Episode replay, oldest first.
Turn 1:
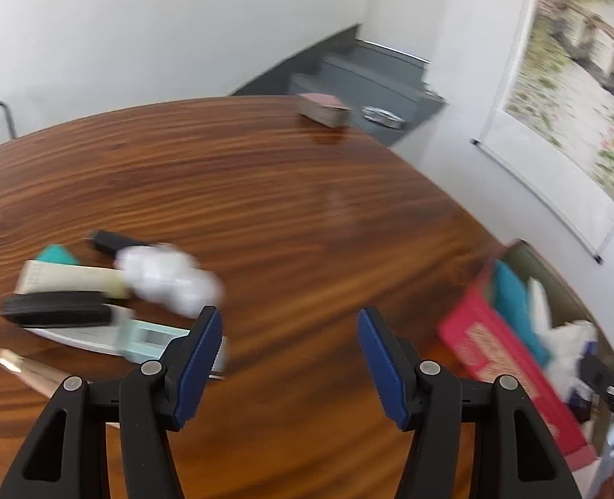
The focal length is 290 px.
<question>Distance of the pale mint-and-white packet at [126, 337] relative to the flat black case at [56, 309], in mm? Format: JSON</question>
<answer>{"answer_mm": 58}</answer>
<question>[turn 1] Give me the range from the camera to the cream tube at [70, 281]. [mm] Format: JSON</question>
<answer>{"answer_mm": 168}</answer>
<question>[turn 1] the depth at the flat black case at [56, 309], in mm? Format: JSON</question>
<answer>{"answer_mm": 138}</answer>
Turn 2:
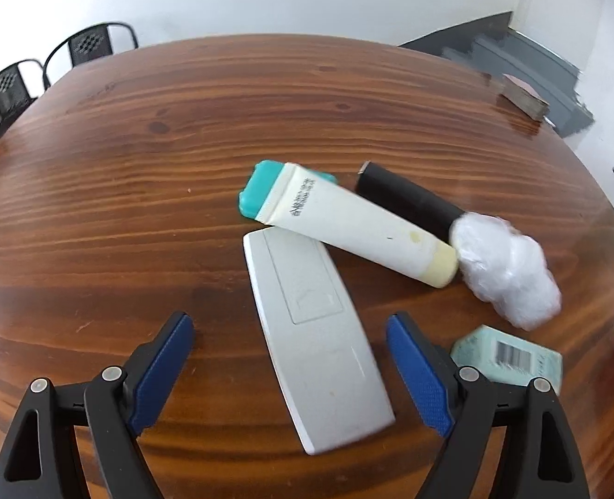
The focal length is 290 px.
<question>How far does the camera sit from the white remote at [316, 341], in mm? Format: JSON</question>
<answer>{"answer_mm": 112}</answer>
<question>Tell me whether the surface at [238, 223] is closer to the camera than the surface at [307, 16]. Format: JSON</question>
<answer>{"answer": true}</answer>
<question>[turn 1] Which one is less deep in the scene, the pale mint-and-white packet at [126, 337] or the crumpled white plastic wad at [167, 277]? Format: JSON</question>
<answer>{"answer": "pale mint-and-white packet"}</answer>
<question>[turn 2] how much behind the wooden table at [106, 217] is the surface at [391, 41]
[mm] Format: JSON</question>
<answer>{"answer_mm": 1184}</answer>
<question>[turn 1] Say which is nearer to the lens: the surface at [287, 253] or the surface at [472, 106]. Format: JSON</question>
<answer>{"answer": "surface at [287, 253]"}</answer>
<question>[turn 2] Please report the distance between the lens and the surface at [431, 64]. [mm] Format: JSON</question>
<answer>{"answer_mm": 421}</answer>
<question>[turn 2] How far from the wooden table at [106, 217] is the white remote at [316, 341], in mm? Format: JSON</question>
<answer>{"answer_mm": 151}</answer>
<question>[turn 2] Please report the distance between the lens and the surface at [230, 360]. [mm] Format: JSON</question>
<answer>{"answer_mm": 116}</answer>
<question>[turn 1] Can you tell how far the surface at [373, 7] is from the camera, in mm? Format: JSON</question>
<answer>{"answer_mm": 1437}</answer>
